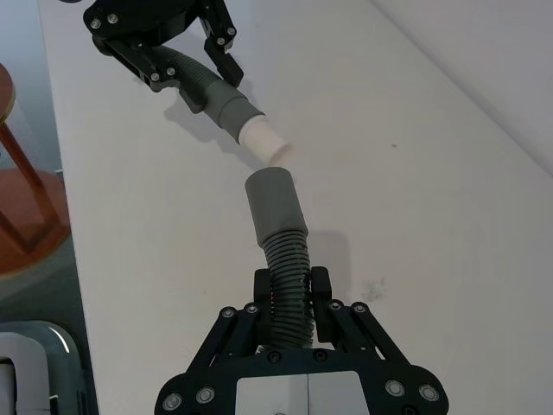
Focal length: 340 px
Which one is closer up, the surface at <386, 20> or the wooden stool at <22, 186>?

The surface at <386, 20> is the nearer one.

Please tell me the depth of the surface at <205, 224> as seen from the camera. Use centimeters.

Its depth is about 29.4 centimeters.

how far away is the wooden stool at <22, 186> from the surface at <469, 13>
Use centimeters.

The distance is about 122.5 centimeters.

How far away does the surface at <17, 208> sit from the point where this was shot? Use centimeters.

Roughly 102.3 centimeters.

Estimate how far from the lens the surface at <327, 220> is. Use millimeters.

299 millimeters or so.

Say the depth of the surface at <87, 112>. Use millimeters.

The camera is 351 millimeters from the surface at <87, 112>.

